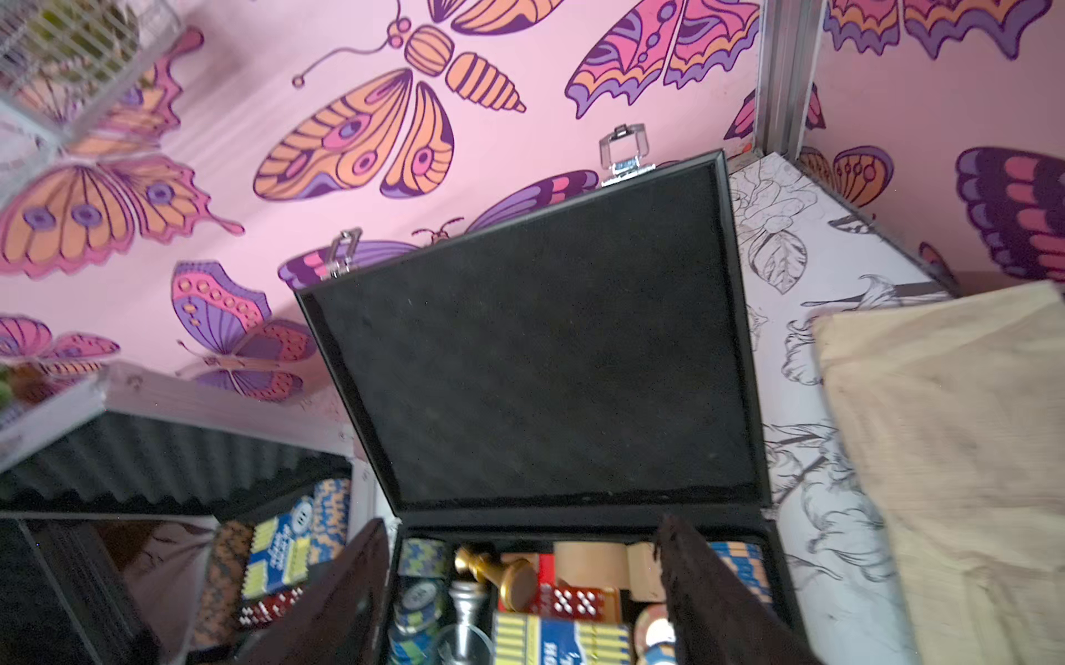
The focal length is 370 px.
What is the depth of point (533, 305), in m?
0.25
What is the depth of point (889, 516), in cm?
22.1
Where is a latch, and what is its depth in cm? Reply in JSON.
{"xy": [627, 169], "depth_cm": 19.9}
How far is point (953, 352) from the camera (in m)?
0.25
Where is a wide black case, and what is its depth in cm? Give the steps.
Location: (505, 476)
Edge pixels: (368, 457), (757, 393)
Size in the image = √((757 − 368)² + (457 − 393)²) = 394 px
Physical size ≈ 30.2 cm
Depth = focal length × physical size ÷ size in the image = 370 × 30.2 ÷ 394 = 28.4 cm
